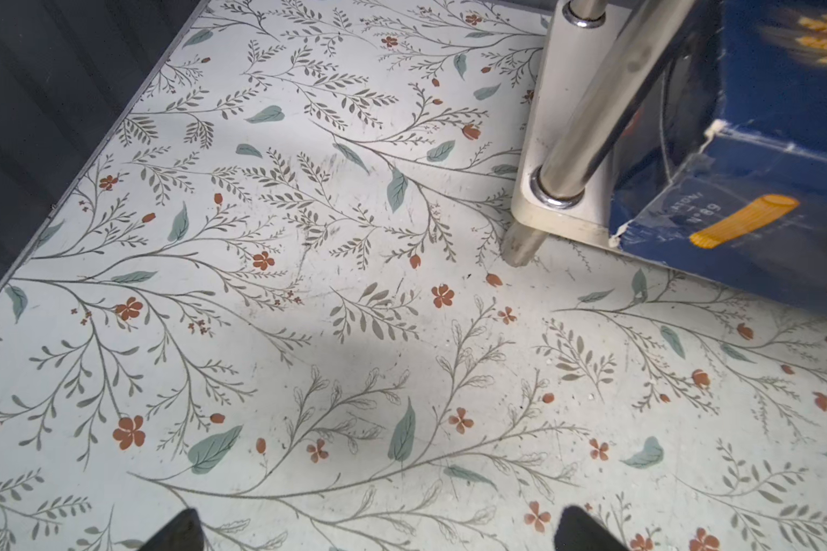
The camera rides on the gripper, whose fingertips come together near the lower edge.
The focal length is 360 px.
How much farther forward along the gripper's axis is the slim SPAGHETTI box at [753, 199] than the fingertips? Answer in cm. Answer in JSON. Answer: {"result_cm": 9.1}
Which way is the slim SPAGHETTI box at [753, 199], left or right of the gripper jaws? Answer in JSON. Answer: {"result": "right"}
